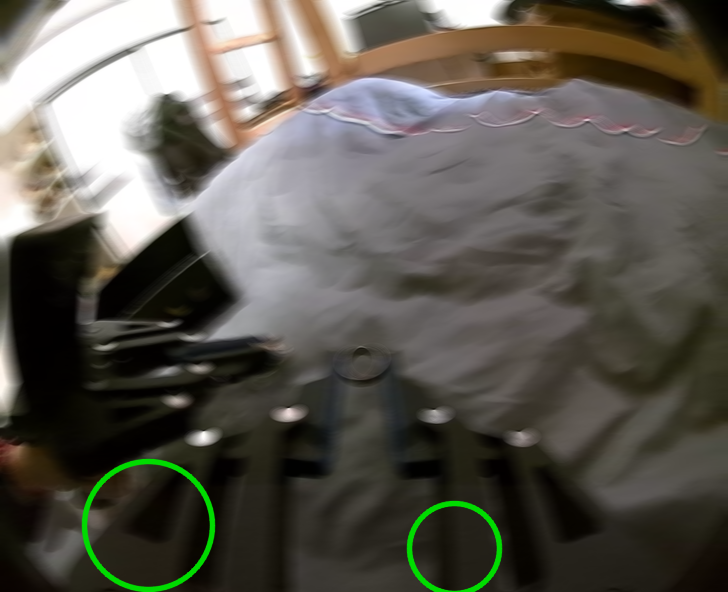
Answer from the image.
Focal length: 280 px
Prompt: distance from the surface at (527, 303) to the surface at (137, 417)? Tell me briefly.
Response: Around 190 mm.

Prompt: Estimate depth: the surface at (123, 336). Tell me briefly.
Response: Estimated at 127 mm.

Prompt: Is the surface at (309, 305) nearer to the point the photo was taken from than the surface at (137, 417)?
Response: no

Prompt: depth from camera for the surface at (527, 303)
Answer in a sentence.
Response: The camera is 129 mm from the surface at (527, 303).

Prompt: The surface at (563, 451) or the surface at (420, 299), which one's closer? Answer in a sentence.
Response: The surface at (563, 451) sits closer.

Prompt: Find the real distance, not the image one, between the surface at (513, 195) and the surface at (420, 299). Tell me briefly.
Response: 108 mm

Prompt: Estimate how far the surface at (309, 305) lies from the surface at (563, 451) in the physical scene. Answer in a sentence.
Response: That's roughly 178 mm.

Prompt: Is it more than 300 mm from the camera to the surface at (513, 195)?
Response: no

